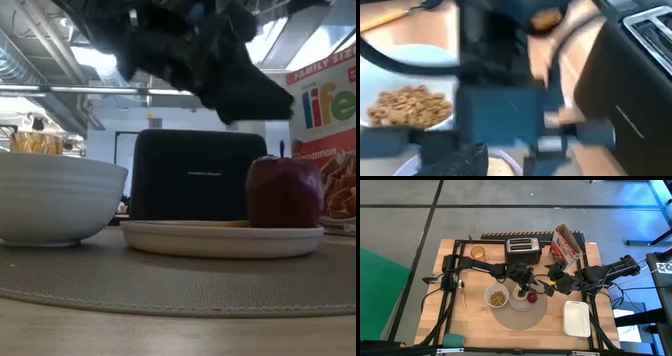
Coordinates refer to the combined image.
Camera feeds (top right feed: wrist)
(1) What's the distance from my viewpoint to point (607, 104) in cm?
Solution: Its depth is about 39.0 cm.
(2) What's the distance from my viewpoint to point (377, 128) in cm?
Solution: About 20.5 cm.
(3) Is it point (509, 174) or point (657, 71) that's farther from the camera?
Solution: That's point (509, 174).
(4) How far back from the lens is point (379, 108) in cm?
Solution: Around 41.8 cm.
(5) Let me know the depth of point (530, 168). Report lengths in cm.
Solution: Estimated at 22.1 cm.
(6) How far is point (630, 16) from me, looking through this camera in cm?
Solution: 35.9 cm, roughly.
